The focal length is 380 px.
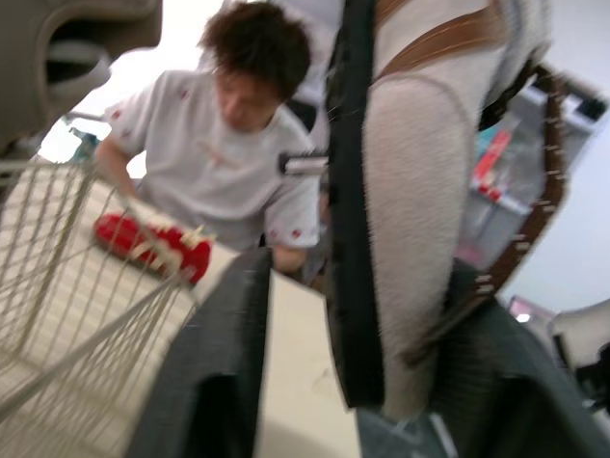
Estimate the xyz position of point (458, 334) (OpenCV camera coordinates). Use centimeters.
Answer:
(2.5, 1.7, 6.1)

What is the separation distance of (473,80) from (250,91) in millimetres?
814

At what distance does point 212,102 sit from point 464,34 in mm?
871

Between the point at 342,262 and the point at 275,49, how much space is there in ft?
2.748

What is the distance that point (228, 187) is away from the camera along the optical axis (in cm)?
89.6

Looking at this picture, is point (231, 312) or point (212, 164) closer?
point (231, 312)

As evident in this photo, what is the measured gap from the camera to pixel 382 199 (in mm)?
72

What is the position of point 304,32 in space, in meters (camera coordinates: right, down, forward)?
(-0.002, -0.429, 0.824)

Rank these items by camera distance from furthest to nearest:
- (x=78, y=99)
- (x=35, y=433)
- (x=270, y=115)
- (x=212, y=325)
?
(x=270, y=115) > (x=35, y=433) > (x=78, y=99) > (x=212, y=325)

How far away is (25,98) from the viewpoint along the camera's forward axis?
14.8cm

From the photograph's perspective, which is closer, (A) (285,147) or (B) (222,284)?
(B) (222,284)

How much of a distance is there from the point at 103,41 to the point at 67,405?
0.243 meters

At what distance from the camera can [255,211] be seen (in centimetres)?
92.2

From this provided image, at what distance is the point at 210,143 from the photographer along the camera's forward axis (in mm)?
877

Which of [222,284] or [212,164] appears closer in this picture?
[222,284]

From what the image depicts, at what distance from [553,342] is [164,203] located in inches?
32.66

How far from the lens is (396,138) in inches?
2.84

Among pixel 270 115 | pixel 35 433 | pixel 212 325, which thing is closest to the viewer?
pixel 212 325

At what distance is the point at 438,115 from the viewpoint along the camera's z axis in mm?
71

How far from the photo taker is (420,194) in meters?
0.069

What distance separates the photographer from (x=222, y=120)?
0.871m

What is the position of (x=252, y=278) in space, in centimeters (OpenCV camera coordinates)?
(-1.0, 1.0, 7.5)
